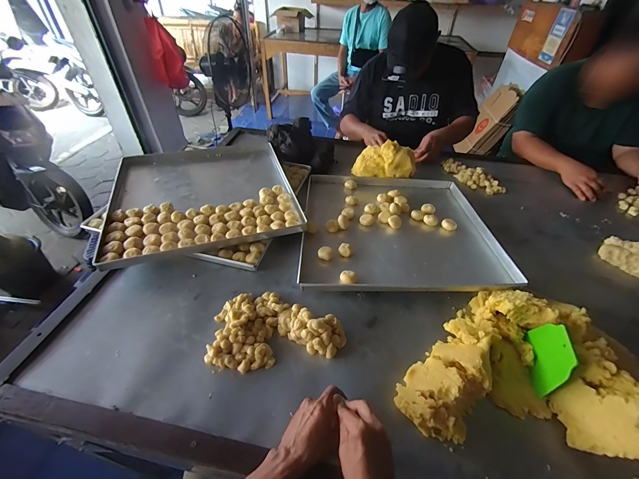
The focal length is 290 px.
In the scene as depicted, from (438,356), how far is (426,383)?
5.9 cm

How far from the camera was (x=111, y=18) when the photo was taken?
122.2cm

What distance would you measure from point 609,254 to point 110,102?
2061 millimetres

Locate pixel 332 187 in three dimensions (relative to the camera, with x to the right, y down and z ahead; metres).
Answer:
(0.046, -0.182, 1.008)

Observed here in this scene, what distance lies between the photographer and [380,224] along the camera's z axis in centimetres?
84.2

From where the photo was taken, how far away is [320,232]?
0.800m

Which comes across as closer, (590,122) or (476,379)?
(476,379)

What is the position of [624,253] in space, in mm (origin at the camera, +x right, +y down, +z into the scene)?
(776, 36, 739)

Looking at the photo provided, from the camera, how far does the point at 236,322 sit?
57.8cm

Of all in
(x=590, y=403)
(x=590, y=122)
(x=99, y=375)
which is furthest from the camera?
(x=590, y=122)

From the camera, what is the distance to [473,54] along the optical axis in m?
2.291

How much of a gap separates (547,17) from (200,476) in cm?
294.4

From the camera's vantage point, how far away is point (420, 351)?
1.879ft

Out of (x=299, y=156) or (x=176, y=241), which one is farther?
(x=299, y=156)

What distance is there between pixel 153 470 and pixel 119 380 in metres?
0.669

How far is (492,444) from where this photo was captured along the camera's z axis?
46.5cm

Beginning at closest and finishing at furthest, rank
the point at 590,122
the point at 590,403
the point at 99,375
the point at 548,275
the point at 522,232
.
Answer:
the point at 590,403
the point at 99,375
the point at 548,275
the point at 522,232
the point at 590,122

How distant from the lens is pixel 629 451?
0.407 metres

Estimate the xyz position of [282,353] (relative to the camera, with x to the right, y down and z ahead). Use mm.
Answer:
(-73, 222, 567)

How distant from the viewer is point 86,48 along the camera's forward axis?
1.278 m

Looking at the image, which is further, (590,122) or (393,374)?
(590,122)

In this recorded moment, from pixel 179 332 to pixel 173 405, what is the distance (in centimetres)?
13.9

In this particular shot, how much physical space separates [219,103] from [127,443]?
1571 mm
